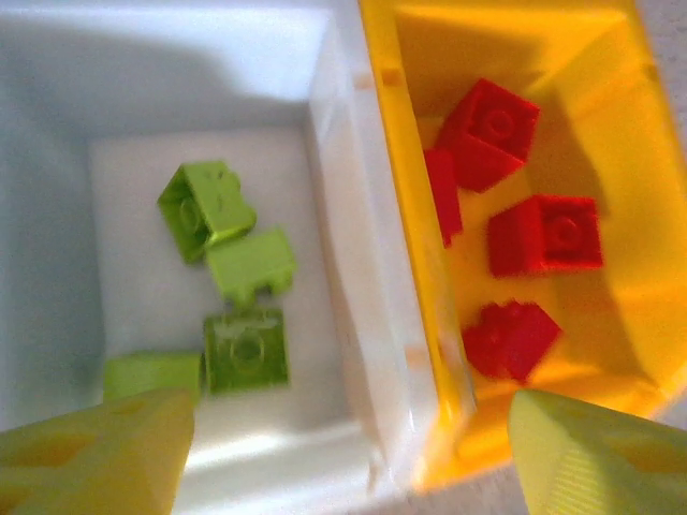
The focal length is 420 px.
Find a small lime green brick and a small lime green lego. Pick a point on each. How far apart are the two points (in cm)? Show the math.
Small lime green brick: at (140, 372), depth ≈ 14.6 cm
Small lime green lego: at (244, 342), depth ≈ 16.2 cm
Offset in the image plane ≈ 3.4 cm
Depth offset = 16.2 − 14.6 = 1.6 cm
Distance = √(offset in the image plane² + depth offset²) = √(3.4² + 1.6²) = 3.8 cm
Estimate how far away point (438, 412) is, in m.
0.122
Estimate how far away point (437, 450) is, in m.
0.136
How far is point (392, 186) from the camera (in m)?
0.131
